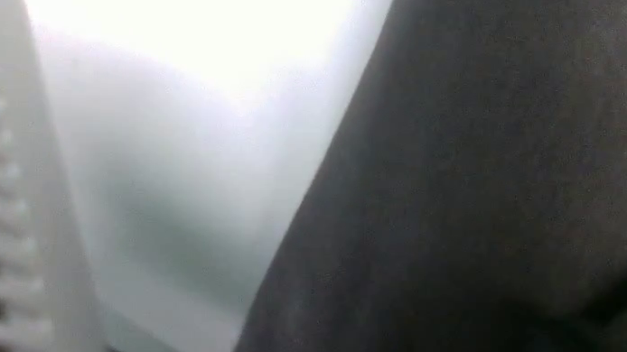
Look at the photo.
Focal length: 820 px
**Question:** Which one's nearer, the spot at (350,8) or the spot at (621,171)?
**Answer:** The spot at (621,171)

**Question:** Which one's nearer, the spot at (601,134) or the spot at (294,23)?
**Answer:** The spot at (601,134)

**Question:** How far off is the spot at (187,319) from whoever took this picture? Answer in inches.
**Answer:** 7.1 in

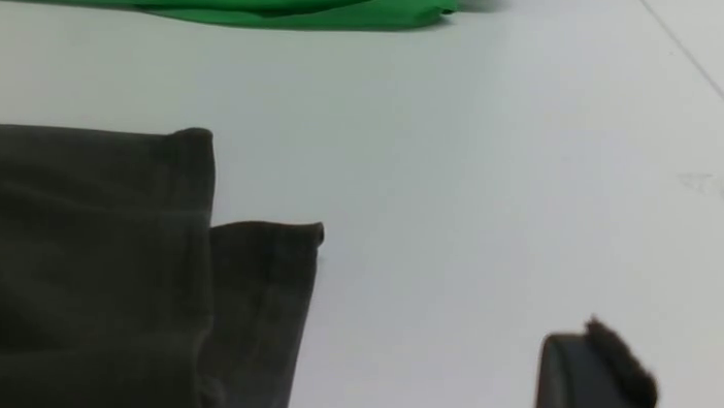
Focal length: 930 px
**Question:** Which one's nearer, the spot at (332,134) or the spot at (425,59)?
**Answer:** The spot at (332,134)

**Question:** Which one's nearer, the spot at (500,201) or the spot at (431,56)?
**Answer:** The spot at (500,201)

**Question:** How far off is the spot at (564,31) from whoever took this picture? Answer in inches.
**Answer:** 26.3 in

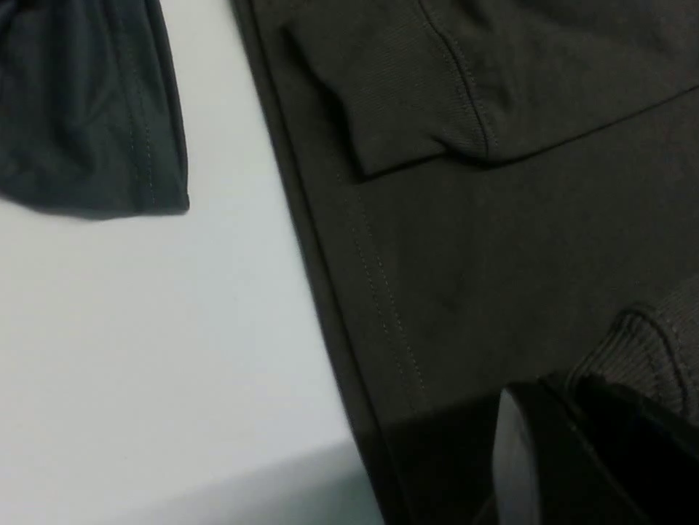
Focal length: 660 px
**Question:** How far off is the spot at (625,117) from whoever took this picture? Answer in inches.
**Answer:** 11.0 in

